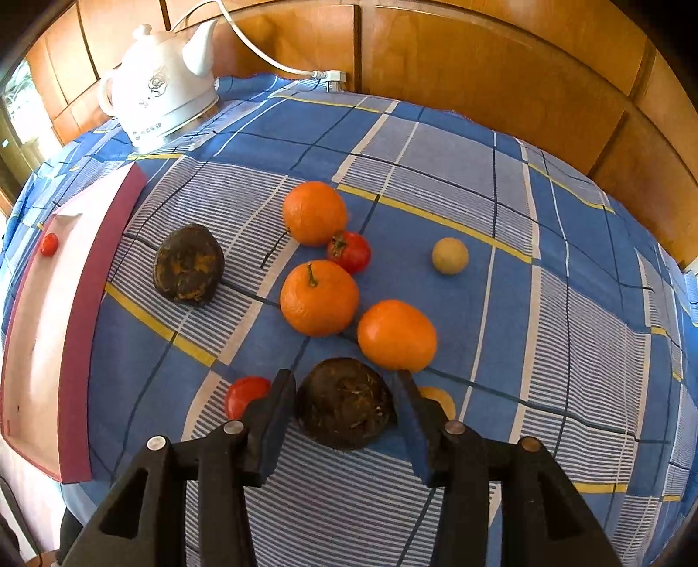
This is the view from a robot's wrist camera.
<question>What's the depth of the blue checked tablecloth near (436, 144) in this frame? (Unit: centimetres) Digits only.</question>
<answer>22.9</answer>
<question>How far is point (395, 444) from where the picture was taken? (Unit: centimetres) Digits only.</question>
<answer>12.1</answer>
<question>What's the range from the camera to the pale round fruit near (450, 255)? (Unit: centimetres) Digits only.</question>
<answer>15.3</answer>
<question>Now find how far the blue checked tablecloth near (436, 144) is from the pale round fruit near (450, 255). (Unit: centimetres) Digits only.</question>
<answer>15.7</answer>
<question>Estimate the distance that separates point (395, 444) and point (411, 218). (Unit: centimetres) Digits only.</question>
<answer>14.9</answer>
